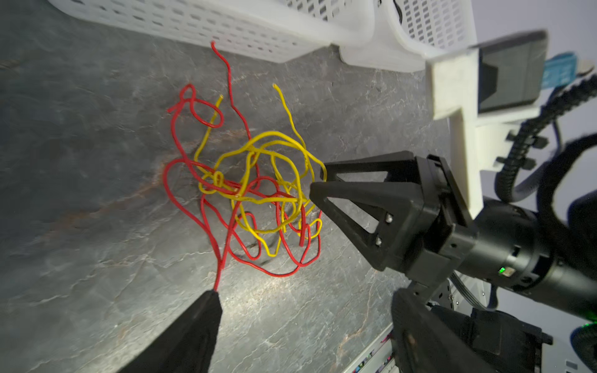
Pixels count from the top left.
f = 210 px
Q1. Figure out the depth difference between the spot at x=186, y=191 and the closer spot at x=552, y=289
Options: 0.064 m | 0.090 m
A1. 0.064 m

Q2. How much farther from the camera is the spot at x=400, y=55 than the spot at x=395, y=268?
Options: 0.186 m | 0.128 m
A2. 0.128 m

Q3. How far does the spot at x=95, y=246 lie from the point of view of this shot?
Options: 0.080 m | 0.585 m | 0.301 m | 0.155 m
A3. 0.155 m

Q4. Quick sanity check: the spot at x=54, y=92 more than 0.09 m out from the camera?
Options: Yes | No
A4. Yes

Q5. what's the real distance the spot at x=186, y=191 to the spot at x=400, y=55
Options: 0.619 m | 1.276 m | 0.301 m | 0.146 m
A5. 0.301 m

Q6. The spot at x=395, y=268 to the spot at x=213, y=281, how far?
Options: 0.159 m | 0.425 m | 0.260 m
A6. 0.159 m

